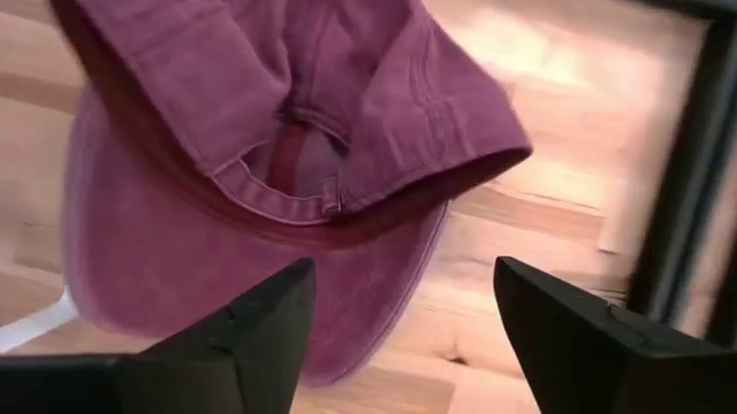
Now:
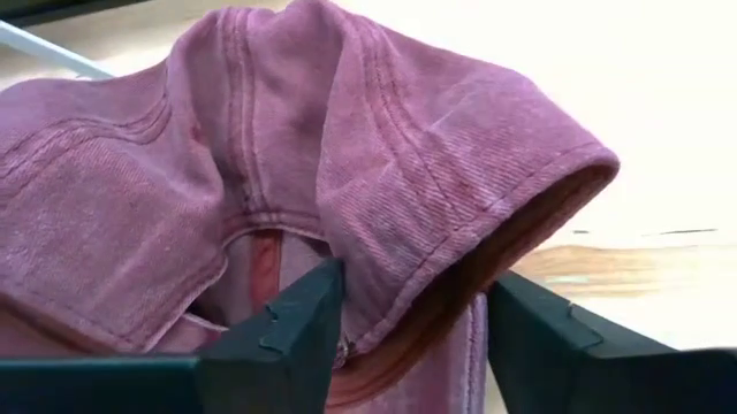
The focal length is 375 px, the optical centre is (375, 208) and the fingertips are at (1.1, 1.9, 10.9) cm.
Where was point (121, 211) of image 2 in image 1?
[234, 72]
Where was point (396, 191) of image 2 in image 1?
[421, 125]
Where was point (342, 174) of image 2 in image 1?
[386, 102]
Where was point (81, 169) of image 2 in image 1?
[218, 31]
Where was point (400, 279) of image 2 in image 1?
[403, 171]
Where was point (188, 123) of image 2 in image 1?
[280, 24]
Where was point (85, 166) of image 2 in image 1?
[221, 30]
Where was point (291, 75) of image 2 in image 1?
[362, 21]
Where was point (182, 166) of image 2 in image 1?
[262, 52]
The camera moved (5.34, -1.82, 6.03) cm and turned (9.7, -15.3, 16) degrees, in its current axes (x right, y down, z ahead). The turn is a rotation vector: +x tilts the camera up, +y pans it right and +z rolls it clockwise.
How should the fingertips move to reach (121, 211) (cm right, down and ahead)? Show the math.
Same point in image 1: (234, 72)
Lens distortion: small
Corrected for the turn = (234, 72) rotated by (-9.7, 15.3, -16) degrees = (322, 172)
Shift in x = 322 − 121 = 201 px
Pixels from centre = 322 − 375 = -53 px
Depth = (focal length × move right − pixels from centre × move ahead) / shift = (375 × 5.34 − (-53) × 6.03) / 201 = (2002.5 − (-319.59)) / 201 = 2322.09 / 201 = 11.6 cm
Right of the camera = (x − centre x) × depth / focal length = (121 − 375) × 11.6 / 375 = -7.9 cm
Down from the camera = (y − centre y) × depth / focal length = (211 − 208) × 11.6 / 375 = 0.1 cm
Offset = (right, down, depth) − fingertips = (-7.9, 0.1, 11.6) − (1.1, 1.9, 10.9) = (-9.0, -1.8, 0.7) cm
If I closed now, would that point be between the fingertips? no
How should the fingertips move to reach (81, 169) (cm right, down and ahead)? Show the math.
Same point in image 1: (218, 31)
Lens distortion: small
Corrected for the turn = (218, 31) rotated by (-9.7, 15.3, -16) degrees = (302, 144)
Shift in x = 302 − 81 = 221 px
Pixels from centre = 302 − 375 = -73 px
Depth = (focal length × move right − pixels from centre × move ahead) / shift = (375 × 5.34 − (-73) × 6.03) / 221 = (2002.5 − (-440.19)) / 221 = 2442.69 / 221 = 11.1 cm
Right of the camera ≈ -8.9 cm
Down from the camera ≈ -1.1 cm
Offset = (right, down, depth) − fingertips = (-8.9, -1.1, 11.1) − (1.1, 1.9, 10.9) = (-10.0, -3.0, 0.2) cm
If I closed now, would that point be between the fingertips? no
